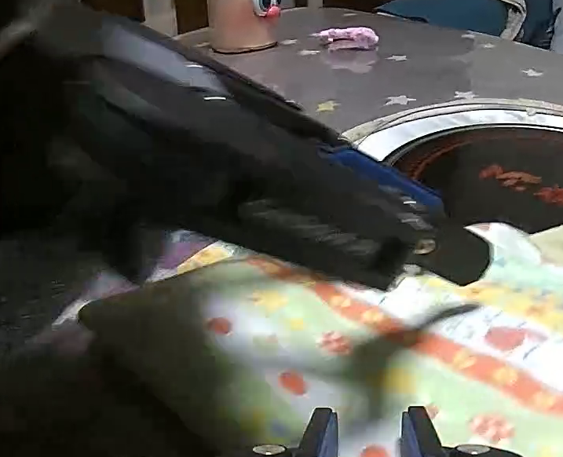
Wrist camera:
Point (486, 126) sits 427 mm from the camera.
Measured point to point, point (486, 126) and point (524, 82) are 130 mm apart.
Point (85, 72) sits 112 mm from the camera.
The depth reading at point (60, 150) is 120 mm.
